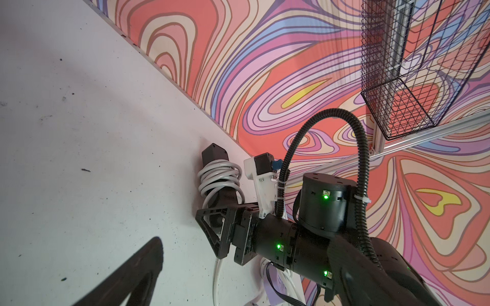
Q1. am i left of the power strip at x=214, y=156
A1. nope

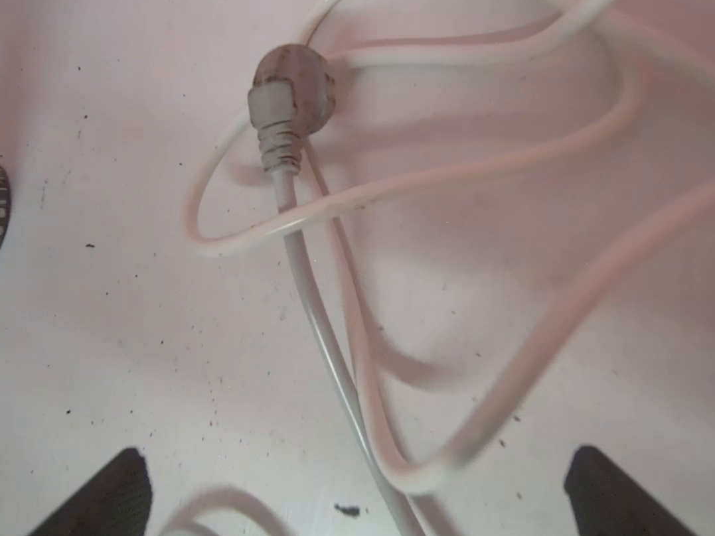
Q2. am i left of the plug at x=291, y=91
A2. nope

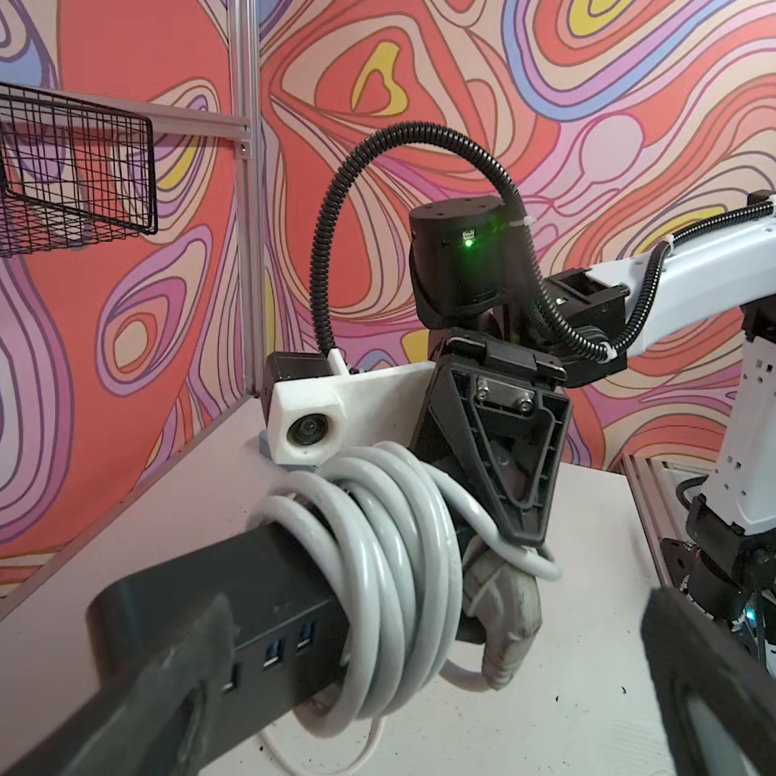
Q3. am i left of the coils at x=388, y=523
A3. nope

